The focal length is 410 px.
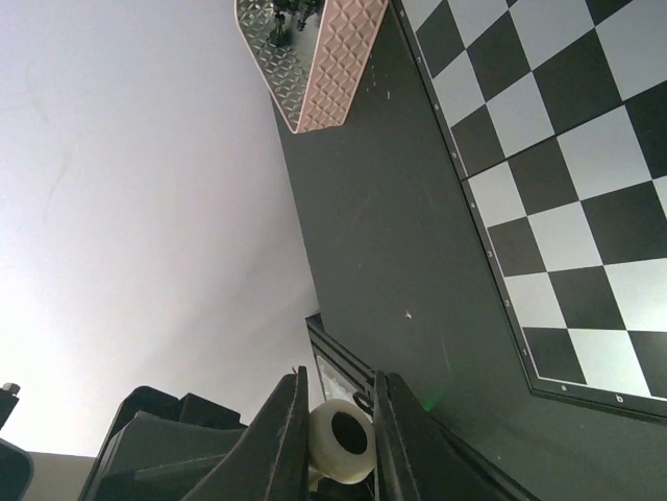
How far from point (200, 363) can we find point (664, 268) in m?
0.609

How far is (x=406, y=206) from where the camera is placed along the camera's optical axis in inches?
13.39

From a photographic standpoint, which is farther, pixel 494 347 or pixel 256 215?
pixel 256 215

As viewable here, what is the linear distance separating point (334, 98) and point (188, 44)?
1.066 feet

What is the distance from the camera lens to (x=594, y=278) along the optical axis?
0.630ft

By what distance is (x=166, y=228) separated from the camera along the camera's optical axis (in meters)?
0.585

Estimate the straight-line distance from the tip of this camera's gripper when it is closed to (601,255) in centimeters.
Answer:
15.5

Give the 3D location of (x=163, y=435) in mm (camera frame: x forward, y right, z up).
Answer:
(125, -51, -57)

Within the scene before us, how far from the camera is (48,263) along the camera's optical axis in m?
0.531

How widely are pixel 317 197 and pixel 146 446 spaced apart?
40.8 cm

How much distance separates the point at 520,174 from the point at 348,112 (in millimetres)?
207

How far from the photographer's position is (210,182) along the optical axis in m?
0.601

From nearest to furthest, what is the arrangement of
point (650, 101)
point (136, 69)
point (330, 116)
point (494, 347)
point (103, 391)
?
1. point (650, 101)
2. point (494, 347)
3. point (330, 116)
4. point (136, 69)
5. point (103, 391)

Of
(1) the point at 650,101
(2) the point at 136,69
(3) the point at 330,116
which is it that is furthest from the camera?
(2) the point at 136,69

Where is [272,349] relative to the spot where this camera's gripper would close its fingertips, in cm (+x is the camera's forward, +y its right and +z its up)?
(59.3, -9.9, -13.1)

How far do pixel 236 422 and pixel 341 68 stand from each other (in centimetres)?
26.8

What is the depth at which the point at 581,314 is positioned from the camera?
204mm

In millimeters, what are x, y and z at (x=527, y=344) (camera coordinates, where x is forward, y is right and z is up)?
(244, 120, -56)

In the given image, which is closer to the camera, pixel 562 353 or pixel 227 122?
pixel 562 353

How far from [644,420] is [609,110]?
0.145 meters

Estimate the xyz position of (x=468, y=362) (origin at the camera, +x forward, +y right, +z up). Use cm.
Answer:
(32.8, 11.2, -8.9)

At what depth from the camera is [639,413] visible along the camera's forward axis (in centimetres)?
19.1

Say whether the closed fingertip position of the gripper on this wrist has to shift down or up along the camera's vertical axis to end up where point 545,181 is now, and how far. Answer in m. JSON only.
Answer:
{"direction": "up", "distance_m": 0.068}

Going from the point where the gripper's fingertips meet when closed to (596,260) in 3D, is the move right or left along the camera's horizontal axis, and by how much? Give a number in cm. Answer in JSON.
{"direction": "right", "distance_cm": 12.2}

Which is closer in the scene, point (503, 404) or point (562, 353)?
point (562, 353)

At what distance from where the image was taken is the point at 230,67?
58.6cm

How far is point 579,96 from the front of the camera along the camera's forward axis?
0.173 m
